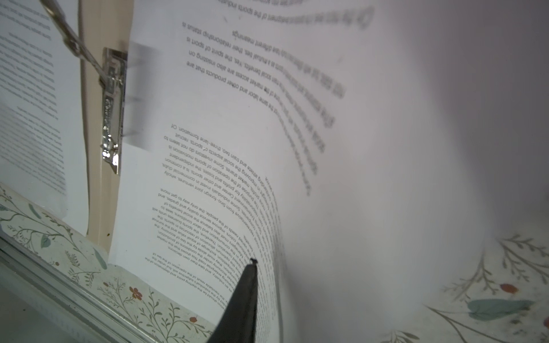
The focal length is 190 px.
(1) what is distance of pixel (180,128) to the camera
Solution: 141 mm
(2) Of pixel (87,75) and pixel (440,303), is the latter farther from the camera? (Y/N)
Solution: N
(3) Depth estimate for pixel (370,219), please.
Solution: 125 mm
(4) From the camera's point of view, which is nearer: pixel (445,121) or pixel (120,115)?
Solution: Pixel (445,121)
(5) Depth to pixel (198,239), please.
Solution: 172 mm
(6) In the actual world, pixel (198,239) is how far from pixel (440,303)?
Solution: 187 mm
